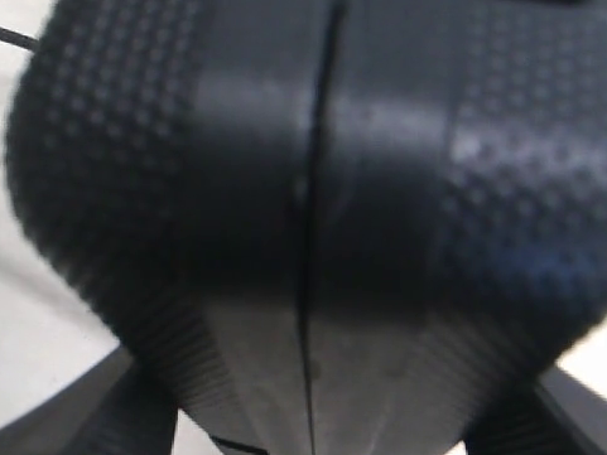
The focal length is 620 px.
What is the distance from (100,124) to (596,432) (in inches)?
2.68

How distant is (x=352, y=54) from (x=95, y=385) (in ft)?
0.21

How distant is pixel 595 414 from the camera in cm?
8.3

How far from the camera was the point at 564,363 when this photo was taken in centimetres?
27.6

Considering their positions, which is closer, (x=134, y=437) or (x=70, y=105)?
(x=70, y=105)

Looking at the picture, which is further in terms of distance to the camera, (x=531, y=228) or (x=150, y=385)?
(x=150, y=385)

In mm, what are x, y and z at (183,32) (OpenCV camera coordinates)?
(-10, -16, 52)

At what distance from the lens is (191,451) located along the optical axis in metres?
0.23

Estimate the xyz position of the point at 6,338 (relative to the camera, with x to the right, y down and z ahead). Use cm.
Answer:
(-11.2, 4.2, 23.7)

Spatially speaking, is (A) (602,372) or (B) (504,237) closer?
(B) (504,237)

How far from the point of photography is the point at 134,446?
0.314 feet

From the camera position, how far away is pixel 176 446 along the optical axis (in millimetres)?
232

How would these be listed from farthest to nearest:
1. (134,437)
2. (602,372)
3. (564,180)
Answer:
(602,372)
(134,437)
(564,180)

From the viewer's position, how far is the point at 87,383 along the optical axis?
92mm

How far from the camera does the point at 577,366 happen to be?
0.906 ft

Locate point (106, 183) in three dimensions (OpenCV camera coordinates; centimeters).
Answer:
(-1.6, -0.4, 5.1)

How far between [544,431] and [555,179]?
1.95 inches

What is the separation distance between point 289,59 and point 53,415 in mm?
59

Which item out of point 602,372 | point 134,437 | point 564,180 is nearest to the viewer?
point 564,180

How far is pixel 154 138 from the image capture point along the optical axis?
5.0 centimetres

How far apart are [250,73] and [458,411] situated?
5.3 centimetres

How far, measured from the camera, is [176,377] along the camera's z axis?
0.08m
